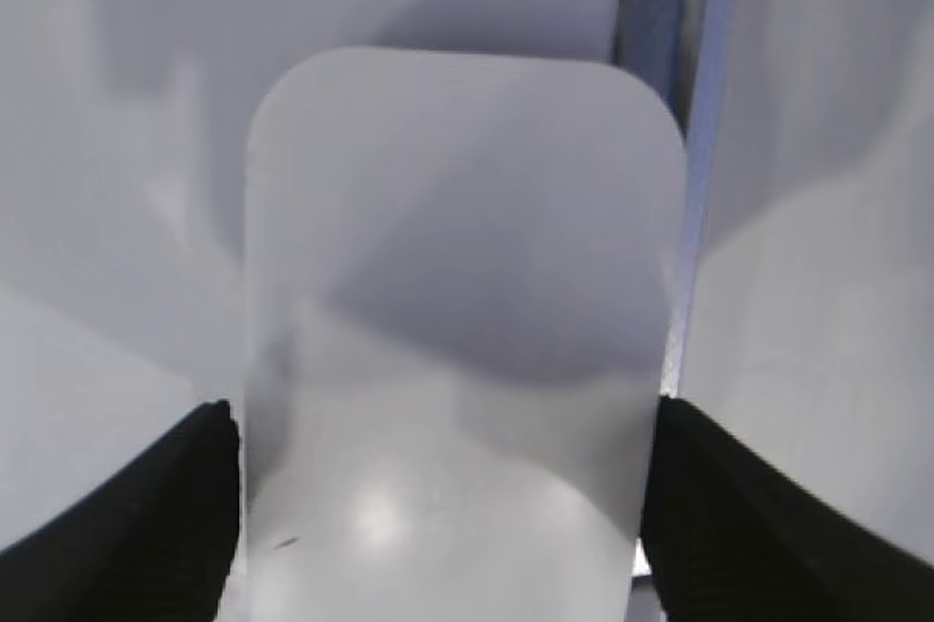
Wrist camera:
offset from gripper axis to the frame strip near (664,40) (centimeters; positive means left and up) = -3.9, 5.8
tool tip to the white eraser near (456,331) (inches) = 1.0
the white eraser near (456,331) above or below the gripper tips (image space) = above
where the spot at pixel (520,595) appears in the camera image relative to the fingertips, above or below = below
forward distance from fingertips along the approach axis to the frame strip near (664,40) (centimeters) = 3.1
